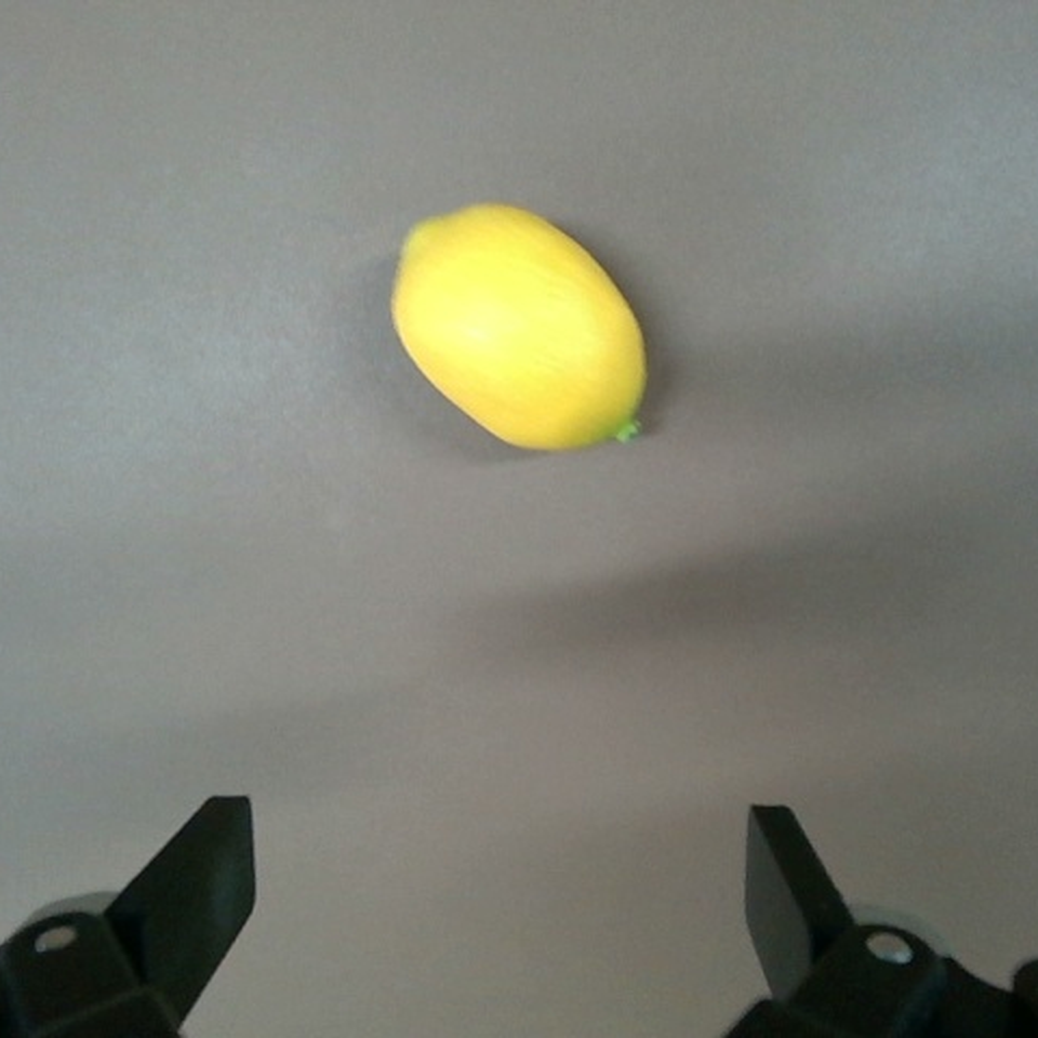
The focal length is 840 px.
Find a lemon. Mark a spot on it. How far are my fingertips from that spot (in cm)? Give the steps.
Where the fingertips would meet: at (501, 845), depth ≈ 16.4 cm
Lemon: at (511, 318), depth ≈ 24.2 cm
Ahead = object depth - fingertip depth = 24.2 - 16.4 = 7.8 cm
Right of the fingertips ≈ -0.2 cm
Down from the fingertips ≈ -12.3 cm
Total distance = √(ahead² + right² + down²) = √(7.8² + (-0.2)² + (-12.3)²) = 14.6 cm
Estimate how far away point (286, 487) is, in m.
0.306
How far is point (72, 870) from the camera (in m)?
0.336
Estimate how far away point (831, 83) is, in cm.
28.0
